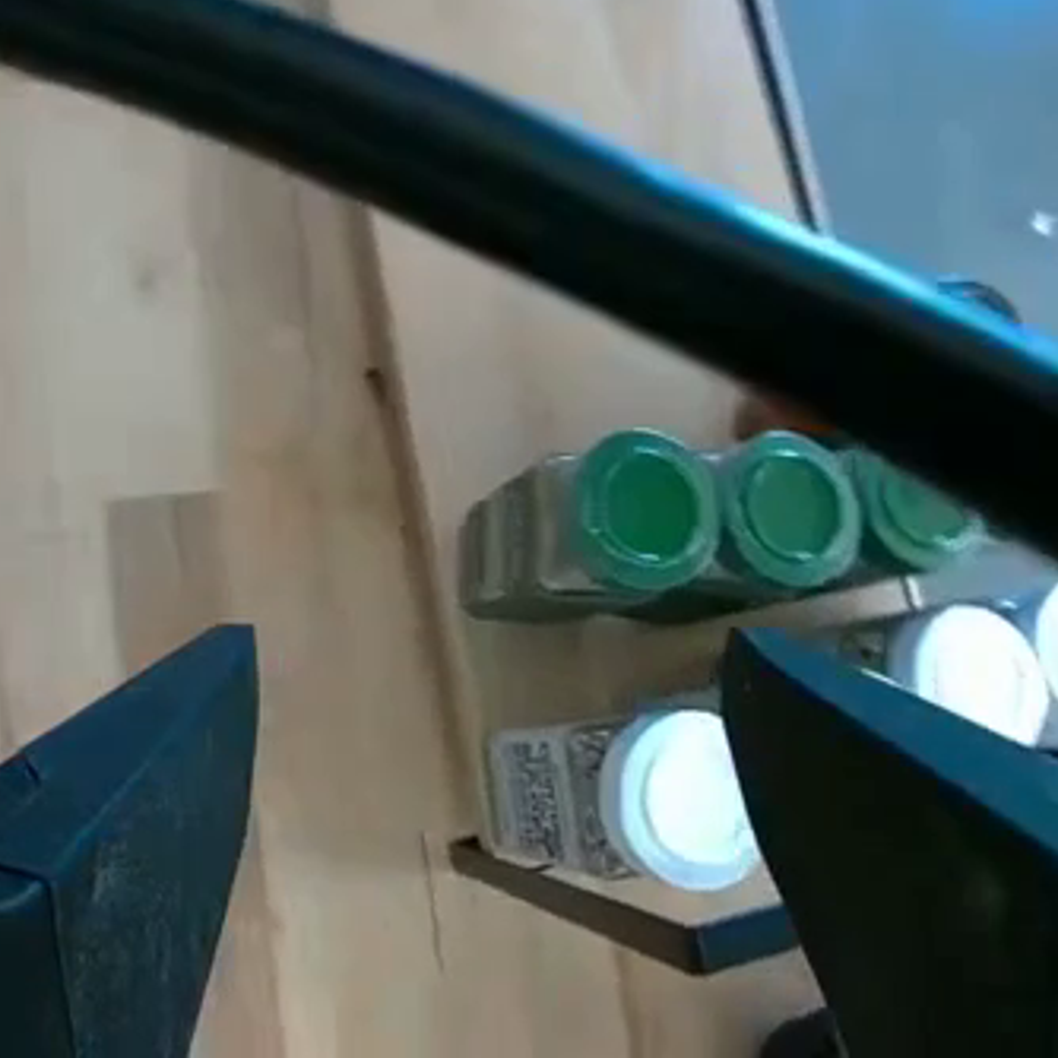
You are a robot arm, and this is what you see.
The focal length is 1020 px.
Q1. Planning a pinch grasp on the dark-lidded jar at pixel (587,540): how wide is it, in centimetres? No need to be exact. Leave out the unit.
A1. 5

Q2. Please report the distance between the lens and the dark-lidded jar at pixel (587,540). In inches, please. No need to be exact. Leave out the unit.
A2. 11

